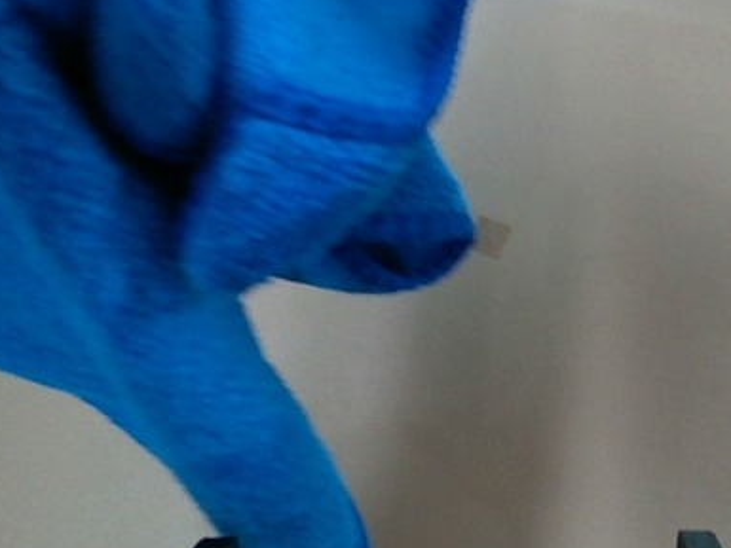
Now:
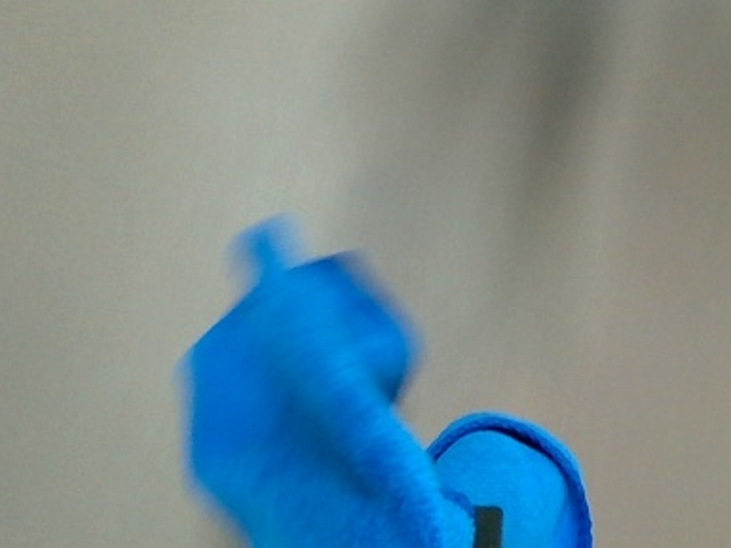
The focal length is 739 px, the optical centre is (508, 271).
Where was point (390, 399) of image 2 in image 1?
moved
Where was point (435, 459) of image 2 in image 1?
moved
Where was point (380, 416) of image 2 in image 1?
moved
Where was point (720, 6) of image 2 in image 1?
[622, 250]
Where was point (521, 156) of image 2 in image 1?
[405, 508]
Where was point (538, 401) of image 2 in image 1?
out of view
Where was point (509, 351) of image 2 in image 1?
out of view
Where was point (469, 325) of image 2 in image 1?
out of view
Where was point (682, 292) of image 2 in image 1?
out of view
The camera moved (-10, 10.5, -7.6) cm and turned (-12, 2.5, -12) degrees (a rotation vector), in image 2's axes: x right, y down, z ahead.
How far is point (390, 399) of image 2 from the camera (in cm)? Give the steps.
Match in image 1: it moved, so can't triangulate
Depth by eye ≈ 16.0 cm
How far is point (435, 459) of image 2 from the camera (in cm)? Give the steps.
Match in image 1: it moved, so can't triangulate
Depth by eye ≈ 19.0 cm
